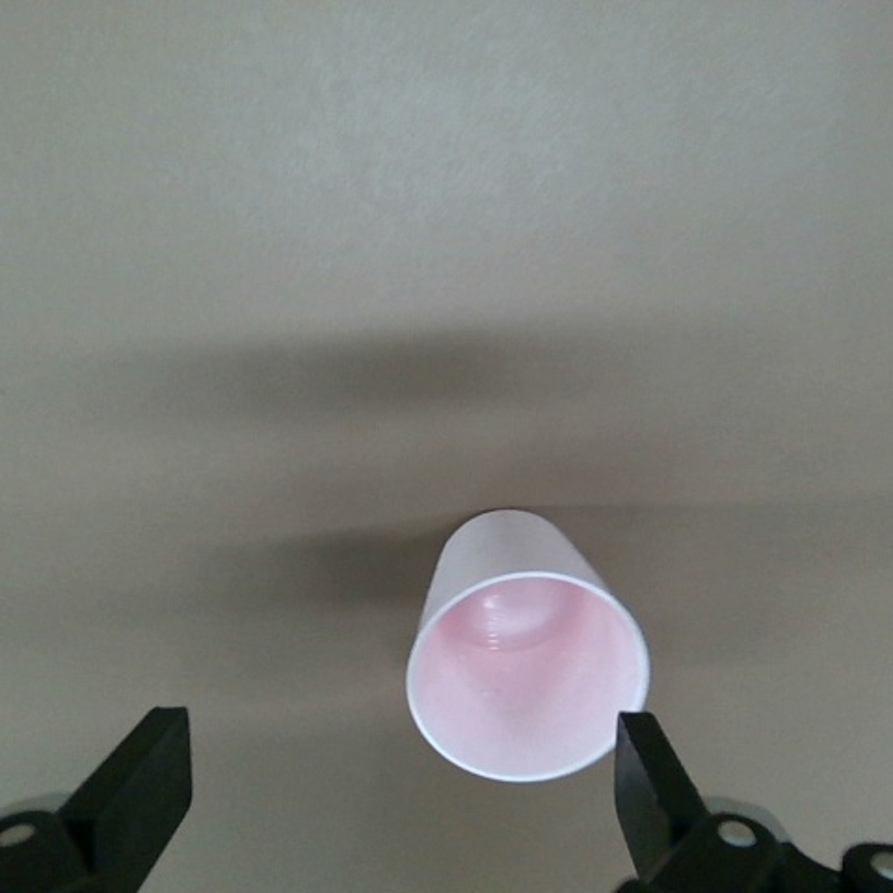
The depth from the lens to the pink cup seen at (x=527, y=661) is 29.5 cm.
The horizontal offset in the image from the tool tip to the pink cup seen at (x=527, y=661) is 4.1 cm to the right.
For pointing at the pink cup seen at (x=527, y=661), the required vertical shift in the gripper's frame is down.
